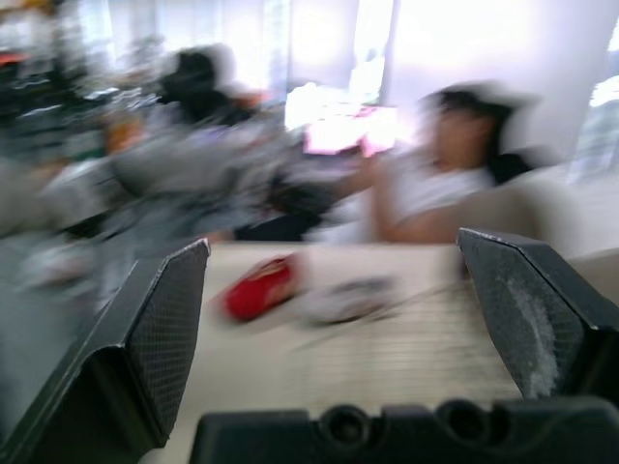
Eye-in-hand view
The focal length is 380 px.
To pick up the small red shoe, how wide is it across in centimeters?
around 6.5 centimetres
